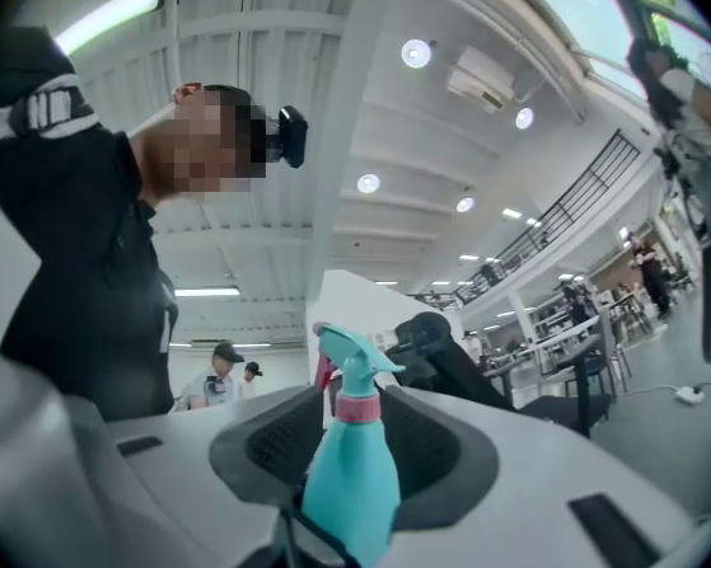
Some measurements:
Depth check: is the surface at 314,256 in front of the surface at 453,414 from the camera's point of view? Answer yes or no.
No.
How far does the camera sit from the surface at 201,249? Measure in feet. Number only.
7.0
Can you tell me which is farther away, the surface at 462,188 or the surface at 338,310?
surface at 462,188
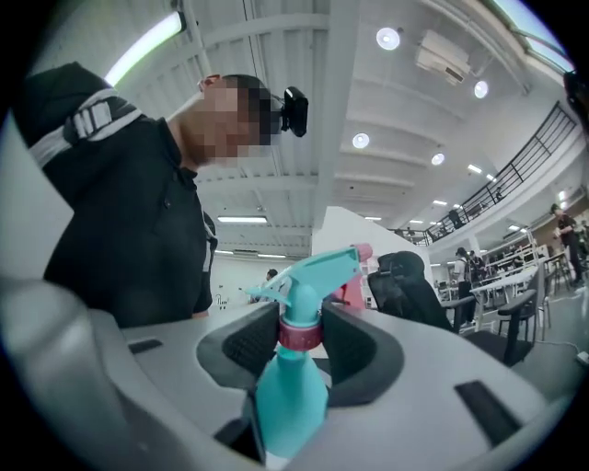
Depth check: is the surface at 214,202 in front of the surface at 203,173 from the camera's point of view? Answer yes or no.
No.
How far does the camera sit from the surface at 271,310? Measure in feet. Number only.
0.3
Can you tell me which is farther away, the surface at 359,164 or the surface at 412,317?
surface at 359,164
